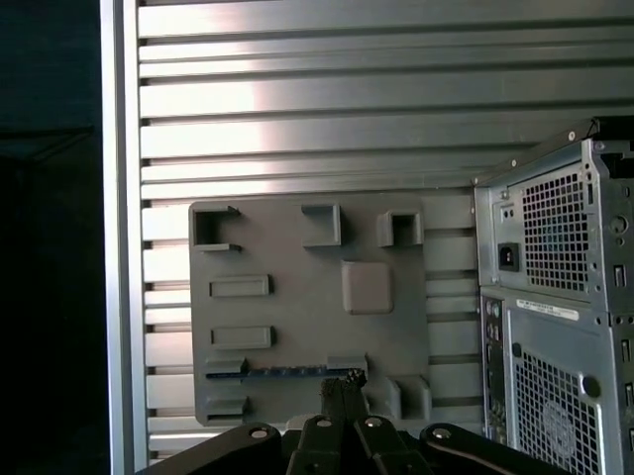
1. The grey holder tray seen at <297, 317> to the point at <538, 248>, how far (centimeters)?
20.6
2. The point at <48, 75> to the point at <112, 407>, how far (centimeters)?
128.5
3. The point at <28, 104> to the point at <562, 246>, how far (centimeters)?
150.8
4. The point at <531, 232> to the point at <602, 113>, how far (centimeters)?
17.7
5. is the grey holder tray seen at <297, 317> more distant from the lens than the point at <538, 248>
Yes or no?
yes
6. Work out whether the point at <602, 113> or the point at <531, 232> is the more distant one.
point at <602, 113>
